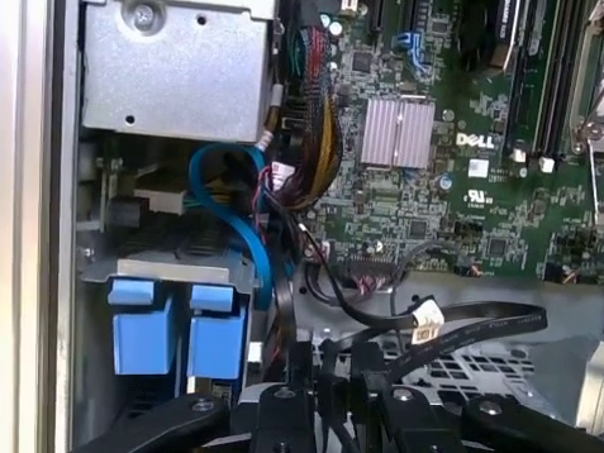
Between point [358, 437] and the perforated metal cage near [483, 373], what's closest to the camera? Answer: Point [358, 437]
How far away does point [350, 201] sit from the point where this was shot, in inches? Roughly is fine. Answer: Around 13 in
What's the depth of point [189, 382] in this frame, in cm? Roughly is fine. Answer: Around 21 cm
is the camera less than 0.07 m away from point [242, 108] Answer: No
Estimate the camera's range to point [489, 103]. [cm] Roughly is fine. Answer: Around 33 cm
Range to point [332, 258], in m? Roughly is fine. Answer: Around 0.34 m
